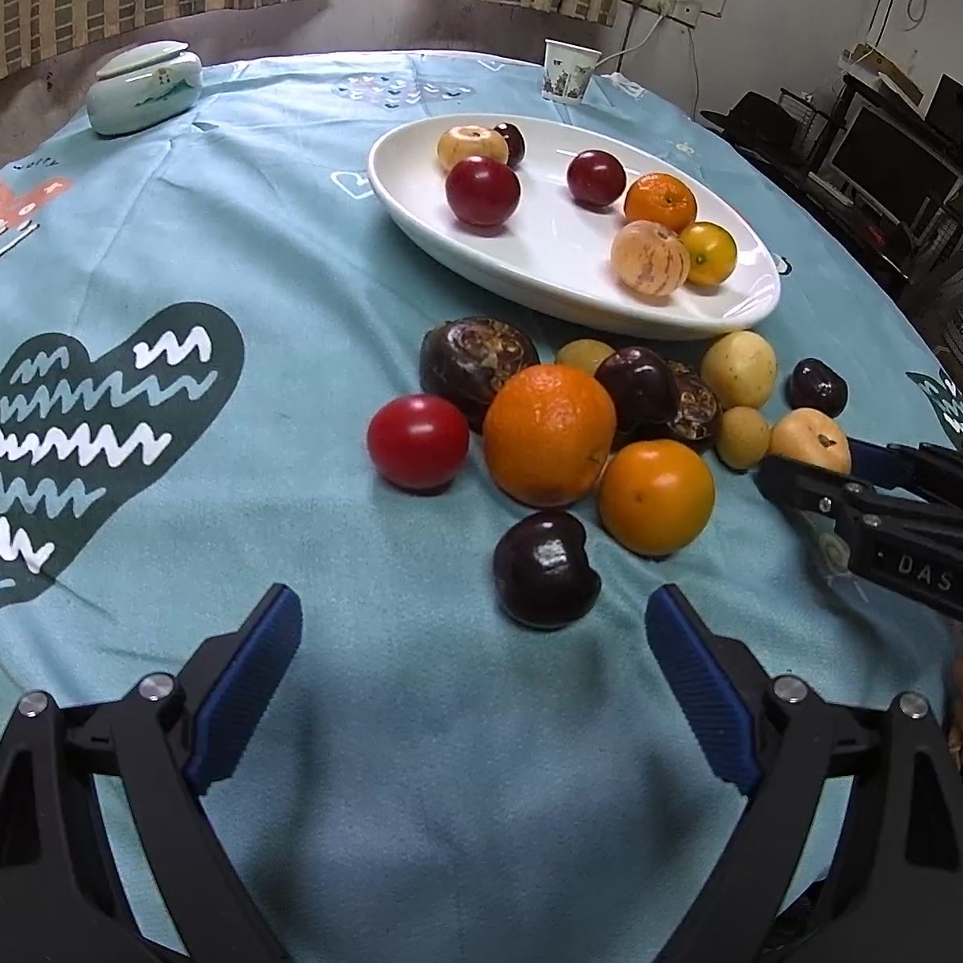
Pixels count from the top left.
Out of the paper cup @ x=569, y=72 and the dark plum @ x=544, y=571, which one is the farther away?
the paper cup

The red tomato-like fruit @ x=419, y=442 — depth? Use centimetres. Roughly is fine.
about 15 centimetres

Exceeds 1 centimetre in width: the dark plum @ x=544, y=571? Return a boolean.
true

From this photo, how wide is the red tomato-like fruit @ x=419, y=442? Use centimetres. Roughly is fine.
about 3 centimetres

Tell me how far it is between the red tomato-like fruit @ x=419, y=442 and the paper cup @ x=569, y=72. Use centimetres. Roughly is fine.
about 58 centimetres

